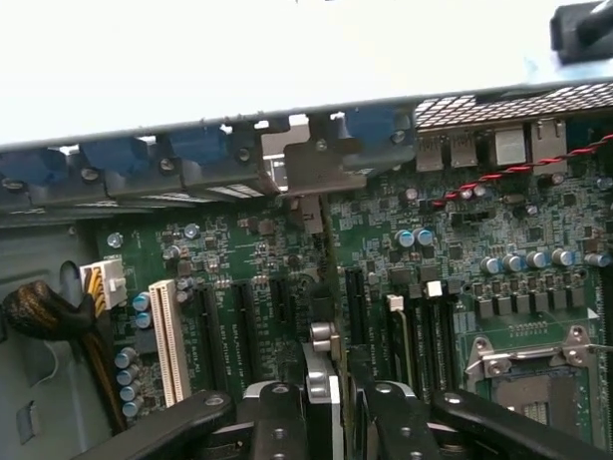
What's the z-distance of the spot at (40, 453) from the camera?
16.1 cm.
Taking depth into account, what's the distance between the spot at (114, 395) and the spot at (258, 274)?
10.0 cm.
Checking: how far is the spot at (223, 80) from my camera right now?
6.3 cm.
I'd like the distance from the camera to the spot at (406, 298).
20.1 cm.
what depth is the spot at (258, 274) at
21.5 cm.
The spot at (535, 375) is how far from the camera?
21.8 cm.
